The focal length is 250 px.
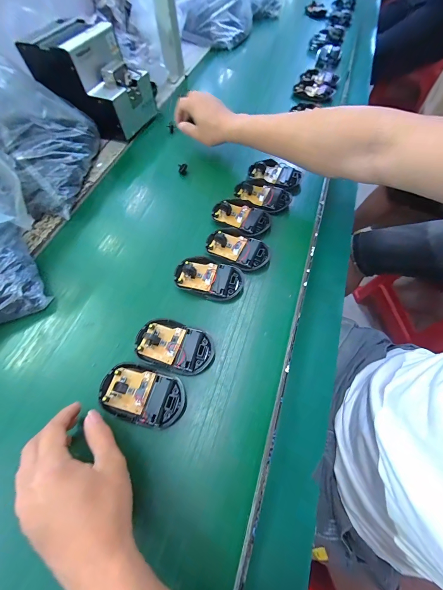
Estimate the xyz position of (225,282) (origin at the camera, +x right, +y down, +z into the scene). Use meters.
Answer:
(0.005, -0.017, 0.342)

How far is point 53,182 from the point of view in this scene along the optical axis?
16.26 inches

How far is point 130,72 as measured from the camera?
0.493m

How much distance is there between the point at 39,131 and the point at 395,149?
0.523 m

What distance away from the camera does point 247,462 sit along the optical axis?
262 mm

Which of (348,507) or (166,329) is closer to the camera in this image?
(166,329)

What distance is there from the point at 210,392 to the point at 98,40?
0.640 metres

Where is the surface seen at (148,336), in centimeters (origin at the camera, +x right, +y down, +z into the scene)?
(-8.7, 5.0, 30.1)

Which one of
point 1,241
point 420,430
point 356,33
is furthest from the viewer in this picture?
point 356,33

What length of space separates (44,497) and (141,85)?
0.664 metres

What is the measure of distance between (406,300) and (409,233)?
2.141 ft

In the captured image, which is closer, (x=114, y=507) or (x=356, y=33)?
(x=114, y=507)

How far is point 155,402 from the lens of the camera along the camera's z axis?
274 mm

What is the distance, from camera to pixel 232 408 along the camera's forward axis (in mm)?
281

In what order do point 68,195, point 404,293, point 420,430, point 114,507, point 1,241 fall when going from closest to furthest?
point 114,507 < point 420,430 < point 1,241 < point 68,195 < point 404,293

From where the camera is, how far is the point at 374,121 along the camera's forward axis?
0.927ft

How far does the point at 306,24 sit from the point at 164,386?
46.73 inches

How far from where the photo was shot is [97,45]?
461 mm

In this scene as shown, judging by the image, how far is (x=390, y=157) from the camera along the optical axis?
275mm

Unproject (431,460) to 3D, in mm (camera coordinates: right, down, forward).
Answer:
(192, 151, 229)

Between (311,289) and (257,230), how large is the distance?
12.1 centimetres

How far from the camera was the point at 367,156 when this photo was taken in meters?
0.295

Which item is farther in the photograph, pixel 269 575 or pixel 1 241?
pixel 1 241
